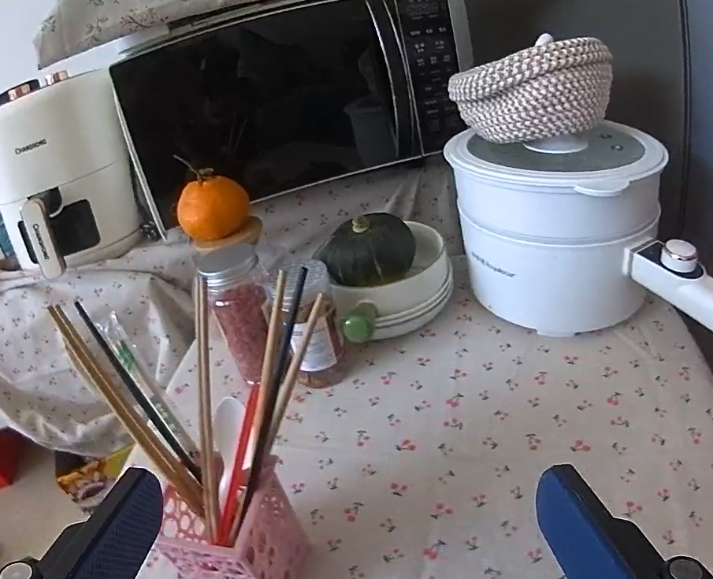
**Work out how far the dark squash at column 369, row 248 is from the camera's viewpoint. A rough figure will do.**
about 51 cm

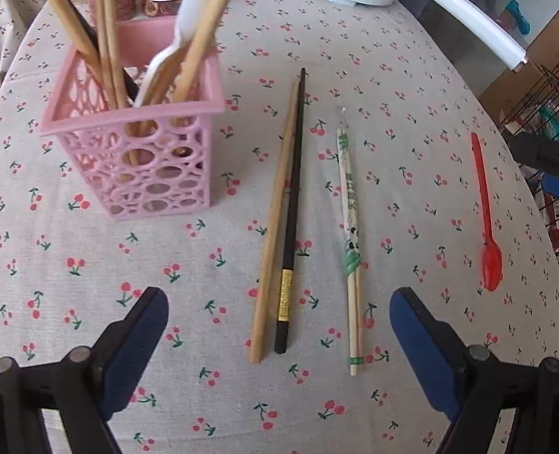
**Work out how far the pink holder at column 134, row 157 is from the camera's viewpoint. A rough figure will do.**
about 13 cm

